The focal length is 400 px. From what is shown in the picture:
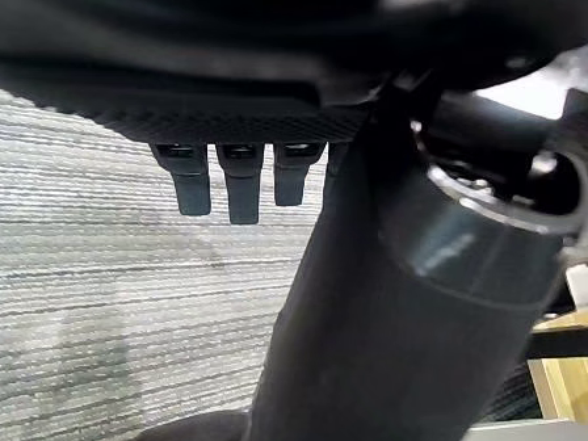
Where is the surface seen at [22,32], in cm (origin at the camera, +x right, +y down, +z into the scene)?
(-3.5, -2.5, 4.9)

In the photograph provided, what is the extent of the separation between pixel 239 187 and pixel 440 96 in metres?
0.14

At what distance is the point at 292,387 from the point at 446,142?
51 millimetres

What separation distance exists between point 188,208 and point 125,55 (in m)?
0.11

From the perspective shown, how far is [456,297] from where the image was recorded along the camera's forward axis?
5.4 centimetres

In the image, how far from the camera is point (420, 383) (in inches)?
2.44

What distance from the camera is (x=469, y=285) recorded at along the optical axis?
5.3 centimetres

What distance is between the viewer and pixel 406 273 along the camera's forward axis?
55mm

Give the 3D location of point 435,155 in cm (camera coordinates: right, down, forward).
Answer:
(2.1, -1.0, 6.1)

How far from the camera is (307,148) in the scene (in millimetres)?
122

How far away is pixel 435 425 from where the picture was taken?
6.6 cm

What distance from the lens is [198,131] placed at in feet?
0.28

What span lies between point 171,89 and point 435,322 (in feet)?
0.17

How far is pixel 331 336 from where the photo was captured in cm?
6.5

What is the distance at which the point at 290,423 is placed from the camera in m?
0.08

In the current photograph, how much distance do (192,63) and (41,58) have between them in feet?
0.07

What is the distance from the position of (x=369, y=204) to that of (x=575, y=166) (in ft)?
0.10

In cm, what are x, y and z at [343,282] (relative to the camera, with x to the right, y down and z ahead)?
(0.8, 1.0, 6.2)
